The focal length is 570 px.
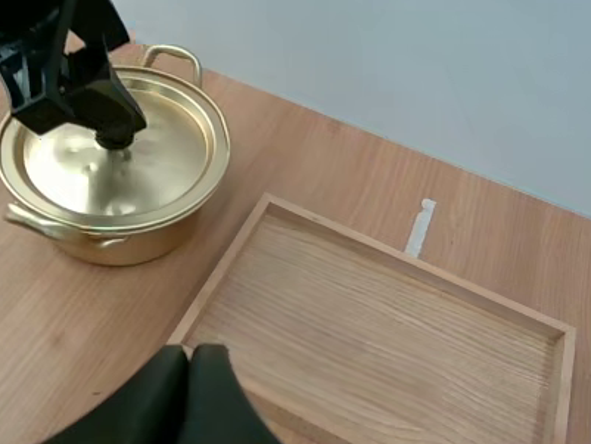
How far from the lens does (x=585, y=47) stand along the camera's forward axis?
1.443 feet

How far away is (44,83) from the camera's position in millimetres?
268

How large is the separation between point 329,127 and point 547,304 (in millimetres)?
252

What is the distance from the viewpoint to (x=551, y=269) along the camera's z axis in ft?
1.641

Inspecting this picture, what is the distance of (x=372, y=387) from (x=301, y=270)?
10.2 centimetres

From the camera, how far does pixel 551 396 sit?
40.7cm

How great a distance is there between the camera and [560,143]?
50.5 centimetres

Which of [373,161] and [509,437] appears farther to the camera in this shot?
[373,161]

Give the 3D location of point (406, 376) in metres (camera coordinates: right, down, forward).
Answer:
(0.076, 0.108, 0.405)

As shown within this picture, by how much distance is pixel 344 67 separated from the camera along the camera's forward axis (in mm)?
533

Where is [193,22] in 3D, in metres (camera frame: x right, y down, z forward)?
(-0.102, -0.199, 0.561)

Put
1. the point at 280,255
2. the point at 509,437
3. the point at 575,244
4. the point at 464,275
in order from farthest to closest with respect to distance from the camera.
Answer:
the point at 575,244 > the point at 464,275 > the point at 280,255 > the point at 509,437

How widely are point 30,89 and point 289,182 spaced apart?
27.5 cm

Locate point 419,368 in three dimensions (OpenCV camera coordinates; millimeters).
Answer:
(87, 103, 410)

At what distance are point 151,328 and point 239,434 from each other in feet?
1.123

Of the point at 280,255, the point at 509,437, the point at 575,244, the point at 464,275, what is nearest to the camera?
the point at 509,437

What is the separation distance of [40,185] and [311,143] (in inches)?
10.22

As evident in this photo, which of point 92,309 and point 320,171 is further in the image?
point 320,171

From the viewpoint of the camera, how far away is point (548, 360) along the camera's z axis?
1.417ft

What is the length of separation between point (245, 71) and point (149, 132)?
191mm

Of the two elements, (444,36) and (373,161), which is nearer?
(444,36)

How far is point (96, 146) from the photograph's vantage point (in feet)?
1.308

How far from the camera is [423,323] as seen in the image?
0.434 metres
